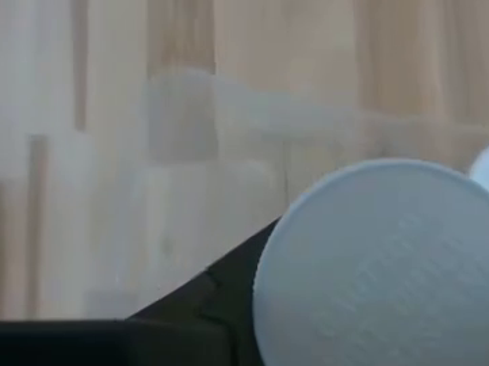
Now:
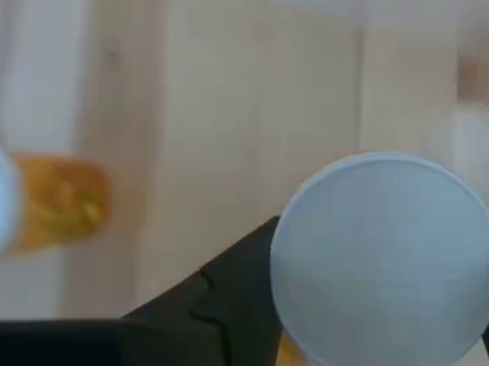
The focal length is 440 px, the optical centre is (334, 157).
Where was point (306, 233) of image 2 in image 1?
moved
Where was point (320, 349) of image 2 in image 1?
moved
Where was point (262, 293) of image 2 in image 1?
on the gripper
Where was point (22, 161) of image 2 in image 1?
out of view
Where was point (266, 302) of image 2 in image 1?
on the gripper
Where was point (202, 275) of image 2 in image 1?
on the gripper
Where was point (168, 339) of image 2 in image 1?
on the gripper
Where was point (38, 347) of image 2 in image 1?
on the gripper
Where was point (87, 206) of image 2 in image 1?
out of view
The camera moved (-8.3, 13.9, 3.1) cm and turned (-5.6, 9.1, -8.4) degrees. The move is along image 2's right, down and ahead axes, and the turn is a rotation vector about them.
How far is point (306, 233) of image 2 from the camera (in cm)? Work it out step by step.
Same point in image 1: it moved, so can't triangulate
Depth by eye ≈ 8.5 cm
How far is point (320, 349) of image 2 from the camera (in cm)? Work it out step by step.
Same point in image 1: it moved, so can't triangulate
Depth by eye ≈ 8.6 cm
